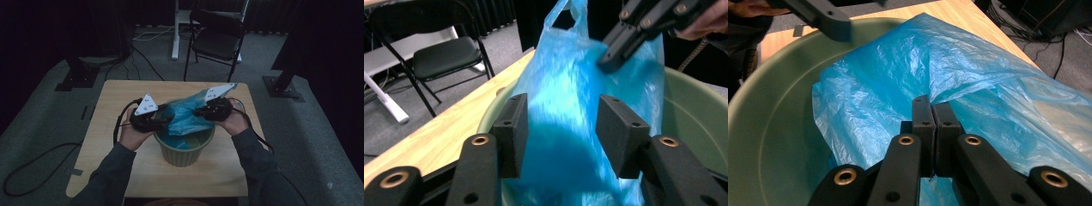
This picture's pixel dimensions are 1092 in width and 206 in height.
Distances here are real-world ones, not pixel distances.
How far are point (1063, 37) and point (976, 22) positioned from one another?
1437 millimetres

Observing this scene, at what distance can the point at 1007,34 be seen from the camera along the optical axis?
56.97 inches

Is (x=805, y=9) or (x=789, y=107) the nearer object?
(x=805, y=9)

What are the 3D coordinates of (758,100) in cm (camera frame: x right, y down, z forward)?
(-12.9, -0.2, 15.8)

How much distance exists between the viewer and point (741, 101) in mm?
145

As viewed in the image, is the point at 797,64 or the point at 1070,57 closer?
the point at 797,64

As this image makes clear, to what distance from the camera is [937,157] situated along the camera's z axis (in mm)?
82

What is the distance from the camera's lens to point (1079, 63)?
1330 mm

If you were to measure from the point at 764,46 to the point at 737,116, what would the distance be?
38.8 cm

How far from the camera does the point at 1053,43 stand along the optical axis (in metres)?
1.438

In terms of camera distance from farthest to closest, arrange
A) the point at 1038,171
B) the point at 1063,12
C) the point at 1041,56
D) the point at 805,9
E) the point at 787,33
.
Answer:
1. the point at 1041,56
2. the point at 1063,12
3. the point at 787,33
4. the point at 805,9
5. the point at 1038,171

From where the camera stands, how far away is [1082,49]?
1417 millimetres

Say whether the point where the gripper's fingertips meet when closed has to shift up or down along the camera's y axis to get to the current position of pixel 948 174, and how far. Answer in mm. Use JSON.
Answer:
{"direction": "down", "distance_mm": 25}

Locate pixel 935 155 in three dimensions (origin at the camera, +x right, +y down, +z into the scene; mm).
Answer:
(11, 23, 83)

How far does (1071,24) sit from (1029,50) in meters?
0.341

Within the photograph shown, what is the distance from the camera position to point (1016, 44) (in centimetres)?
141.5

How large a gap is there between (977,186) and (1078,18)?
1.855 m

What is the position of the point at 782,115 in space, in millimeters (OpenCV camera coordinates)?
(-124, 12, 180)

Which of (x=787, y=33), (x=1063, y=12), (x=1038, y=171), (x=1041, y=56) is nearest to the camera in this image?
(x=1038, y=171)

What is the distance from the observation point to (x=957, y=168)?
2.90 inches

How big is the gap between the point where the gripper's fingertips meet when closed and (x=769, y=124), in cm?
14.7

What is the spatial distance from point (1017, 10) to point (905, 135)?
1718 mm

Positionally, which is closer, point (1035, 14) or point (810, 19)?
point (810, 19)

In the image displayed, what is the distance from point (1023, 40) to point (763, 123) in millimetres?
1704

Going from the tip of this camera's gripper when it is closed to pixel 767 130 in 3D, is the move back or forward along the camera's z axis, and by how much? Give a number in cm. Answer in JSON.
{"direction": "forward", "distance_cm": 5.3}

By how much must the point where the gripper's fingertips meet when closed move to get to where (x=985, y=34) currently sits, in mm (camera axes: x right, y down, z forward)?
(198, -193, 392)

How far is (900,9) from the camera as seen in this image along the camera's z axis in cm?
54.7
